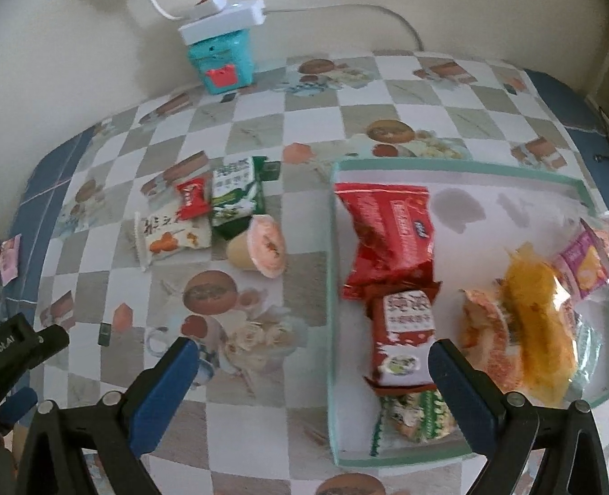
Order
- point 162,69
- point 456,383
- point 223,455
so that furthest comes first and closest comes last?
point 162,69 → point 223,455 → point 456,383

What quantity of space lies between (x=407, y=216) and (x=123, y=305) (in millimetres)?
272

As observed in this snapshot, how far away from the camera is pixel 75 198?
1.056 ft

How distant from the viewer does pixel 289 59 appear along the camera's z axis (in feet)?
1.20

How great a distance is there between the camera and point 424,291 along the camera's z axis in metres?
0.18

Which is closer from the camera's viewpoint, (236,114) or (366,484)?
(366,484)

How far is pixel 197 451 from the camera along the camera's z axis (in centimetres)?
16.9

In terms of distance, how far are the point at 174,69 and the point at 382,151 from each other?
14.67 inches

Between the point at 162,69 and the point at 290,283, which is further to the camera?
the point at 162,69

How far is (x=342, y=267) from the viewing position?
0.22 metres

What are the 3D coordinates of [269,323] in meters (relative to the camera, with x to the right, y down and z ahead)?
(-0.027, 0.059, 0.209)

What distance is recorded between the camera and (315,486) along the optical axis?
5.87 inches

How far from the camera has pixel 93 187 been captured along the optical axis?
0.32 metres

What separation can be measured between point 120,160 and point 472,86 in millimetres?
526

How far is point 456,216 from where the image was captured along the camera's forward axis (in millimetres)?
219

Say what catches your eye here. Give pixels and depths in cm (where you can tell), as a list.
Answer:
- clear bag (545, 327)
- red-white packet (401, 337): 15.4 cm
- white power strip (225, 16)
- tray (455, 165): 21.5 cm

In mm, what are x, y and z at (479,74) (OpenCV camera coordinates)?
(269, -273, 305)

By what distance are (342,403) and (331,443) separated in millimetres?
38
